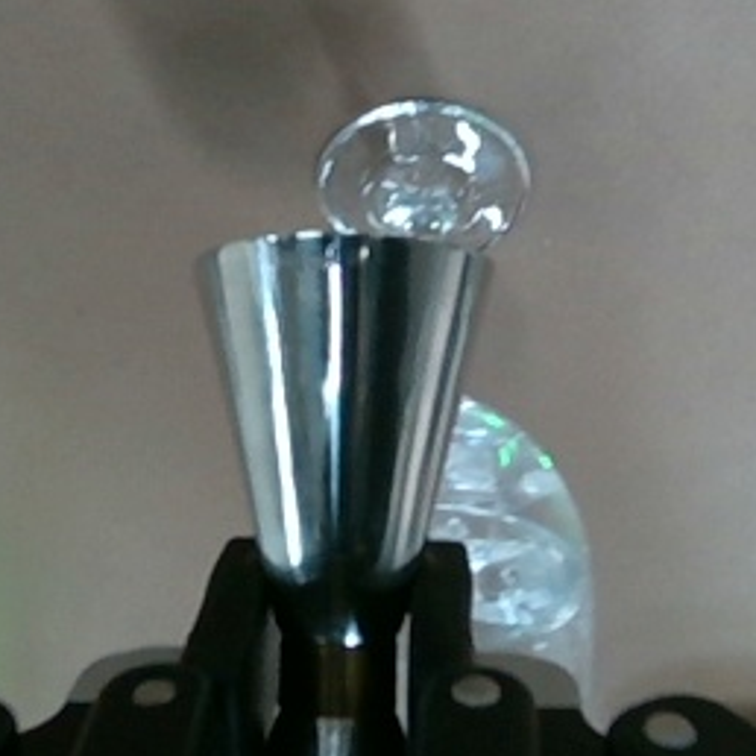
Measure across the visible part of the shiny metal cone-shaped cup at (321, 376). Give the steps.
Real size ≈ 4.5 cm
Endpoints: (277, 588), (351, 235)
Apparent size = √((351 - 277)² + (588 - 235)²) = 361 px
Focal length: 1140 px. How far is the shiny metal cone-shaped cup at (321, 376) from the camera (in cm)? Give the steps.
Depth = focal length × real size / apparent size = 1140 × 4.5 / 361 = 14.2 cm
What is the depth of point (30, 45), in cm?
33.6
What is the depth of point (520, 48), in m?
0.337
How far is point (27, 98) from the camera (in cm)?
35.0
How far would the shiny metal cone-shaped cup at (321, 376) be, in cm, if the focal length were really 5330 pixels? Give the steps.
Depth = focal length × real size / apparent size = 5330 × 4.5 / 361 = 66.4 cm
